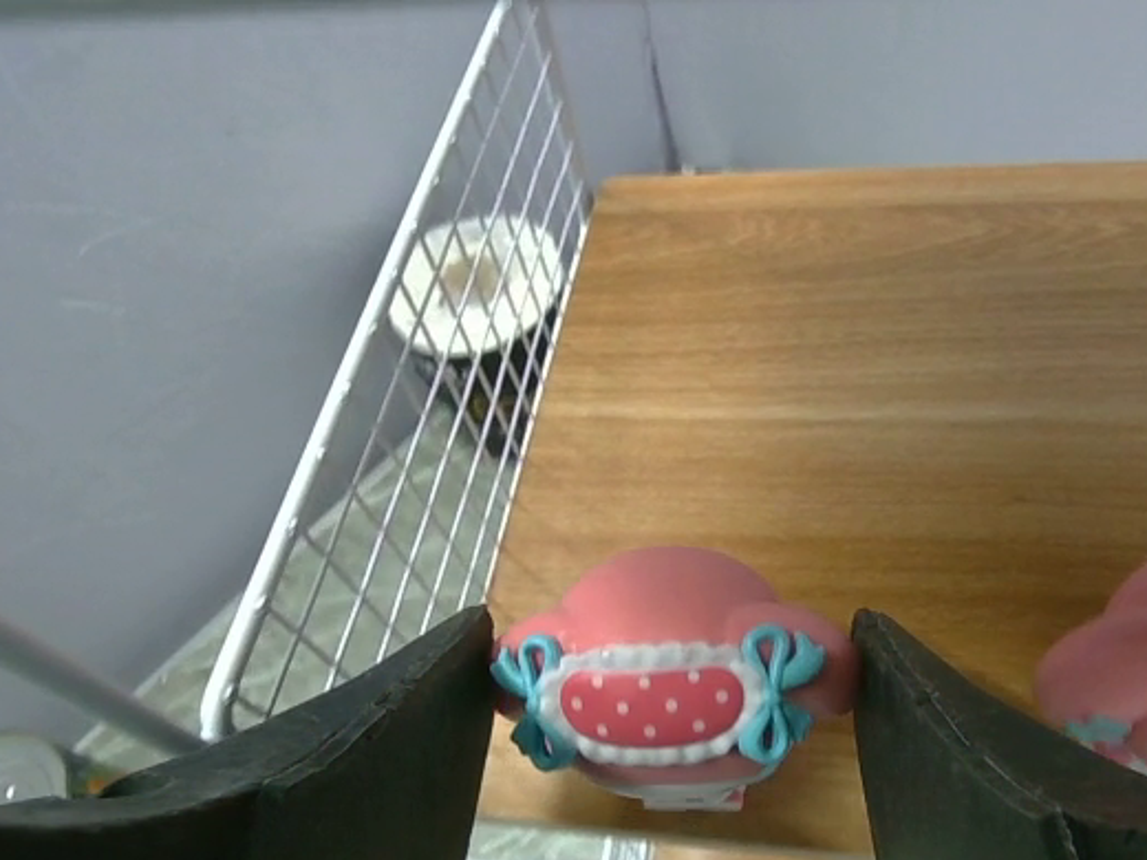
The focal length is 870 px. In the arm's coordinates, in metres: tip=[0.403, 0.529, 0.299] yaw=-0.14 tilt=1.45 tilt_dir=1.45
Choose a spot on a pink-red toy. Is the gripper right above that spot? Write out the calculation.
Pink-red toy: pixel (669, 682)
Going straight down, the gripper lands at: (672, 631)
Gap right in the picture ≈ 0.004 m
Gap up in the picture ≈ -0.019 m
Picture right, in the arm's axes = (cos(yaw), sin(yaw)) = (cos(-0.14), sin(-0.14)) = (0.990, -0.140)
Picture up, in the arm's axes = (-sin(yaw), cos(yaw)) = (0.140, 0.990)
Move = gap right × picture right + gap up × picture up = 0.004 × (0.990, -0.140) + (-0.019) × (0.140, 0.990) = (0.001, -0.019) m
New position = tip + move = (0.403, 0.529) + (0.001, -0.019) = (0.404, 0.510) m
Length of the move = √(0.001² + (-0.019)²) = 0.019 m
Lined up (within 0.02 m)? 0.019 < 0.02, so yes
